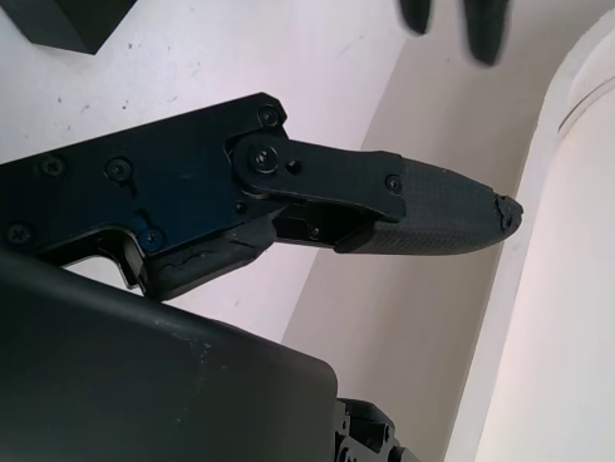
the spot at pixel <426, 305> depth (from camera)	0.79 m
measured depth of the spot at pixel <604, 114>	0.85 m
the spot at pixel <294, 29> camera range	0.48 m
